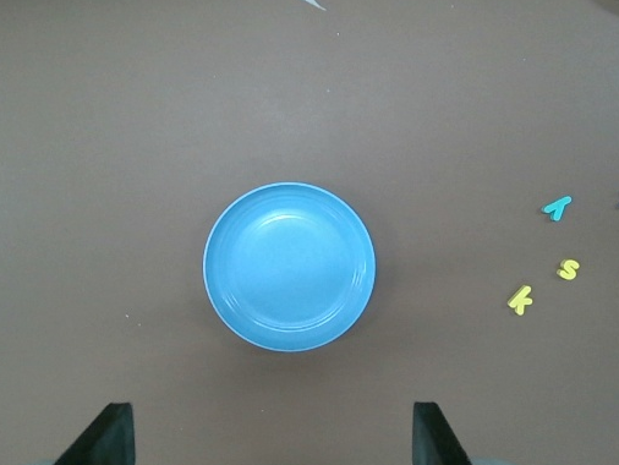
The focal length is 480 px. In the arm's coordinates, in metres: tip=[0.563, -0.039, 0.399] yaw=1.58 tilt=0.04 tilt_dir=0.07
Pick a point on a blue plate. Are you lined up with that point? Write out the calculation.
Blue plate: at (289, 258)
Going straight down, the gripper lands at: (295, 243)
Offset right in the image ≈ -0.008 m
Offset up in the image ≈ -0.018 m
Image right, in the arm's axes = (cos(yaw), sin(yaw)) = (cos(1.58), sin(1.58)) = (-0.009, 1.000)
Image up, in the arm's axes = (-sin(yaw), cos(yaw)) = (-1.000, -0.009)
Move = offset right × image right + offset up × image up = -0.008 × (-0.009, 1.000) + (-0.018) × (-1.000, -0.009) = (0.018, -0.008) m
Target = tip + move = (0.563, -0.039) + (0.018, -0.008) = (0.581, -0.047) m
Length of the move = √(0.018² + (-0.008)²) = 0.01970 m
Lined up (within 0.02 m)? 0.01970 < 0.02, so yes
